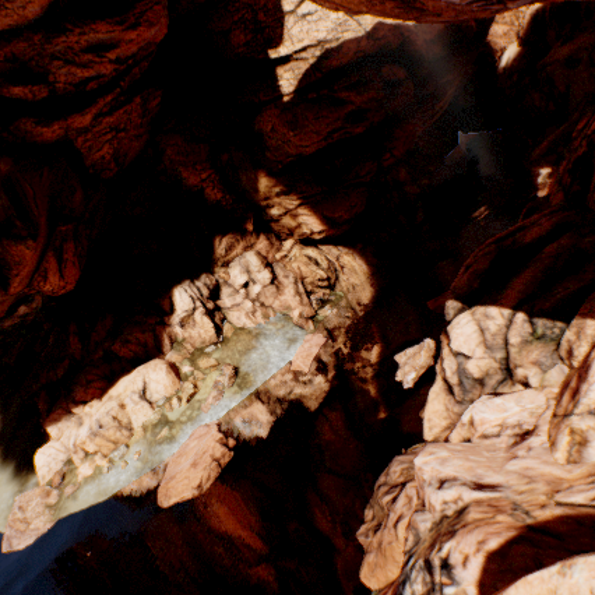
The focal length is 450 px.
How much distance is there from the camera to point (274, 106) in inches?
1160

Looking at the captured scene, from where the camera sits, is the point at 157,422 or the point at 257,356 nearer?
the point at 157,422

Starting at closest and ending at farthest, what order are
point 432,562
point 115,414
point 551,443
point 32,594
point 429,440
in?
point 432,562
point 551,443
point 429,440
point 32,594
point 115,414

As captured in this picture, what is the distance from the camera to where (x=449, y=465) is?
9.17 m

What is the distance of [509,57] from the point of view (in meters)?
52.0

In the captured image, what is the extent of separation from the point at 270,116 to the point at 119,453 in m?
22.9

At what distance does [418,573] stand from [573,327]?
5.99 m

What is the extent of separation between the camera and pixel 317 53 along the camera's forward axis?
96.0 ft

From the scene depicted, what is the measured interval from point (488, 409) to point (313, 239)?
2319 cm

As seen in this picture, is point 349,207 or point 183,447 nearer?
point 183,447

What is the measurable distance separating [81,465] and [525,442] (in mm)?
24436

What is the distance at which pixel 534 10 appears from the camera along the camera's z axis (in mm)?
49401

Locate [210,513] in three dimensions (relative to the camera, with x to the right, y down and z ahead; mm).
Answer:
(-3745, 9135, 18097)

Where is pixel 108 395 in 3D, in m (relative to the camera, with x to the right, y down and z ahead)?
(-12.28, 6.40, 27.17)

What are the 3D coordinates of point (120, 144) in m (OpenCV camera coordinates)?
(-11.22, -9.55, 27.29)

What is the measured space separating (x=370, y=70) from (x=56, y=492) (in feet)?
107

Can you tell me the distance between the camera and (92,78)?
20.8m

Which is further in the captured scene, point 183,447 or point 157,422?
point 157,422

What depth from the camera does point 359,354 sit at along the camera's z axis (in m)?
24.5

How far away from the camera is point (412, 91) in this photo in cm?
3347

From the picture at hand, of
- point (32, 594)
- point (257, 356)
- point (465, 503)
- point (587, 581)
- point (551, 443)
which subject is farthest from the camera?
point (257, 356)

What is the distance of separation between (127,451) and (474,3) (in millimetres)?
25282

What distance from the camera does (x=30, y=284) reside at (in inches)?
897
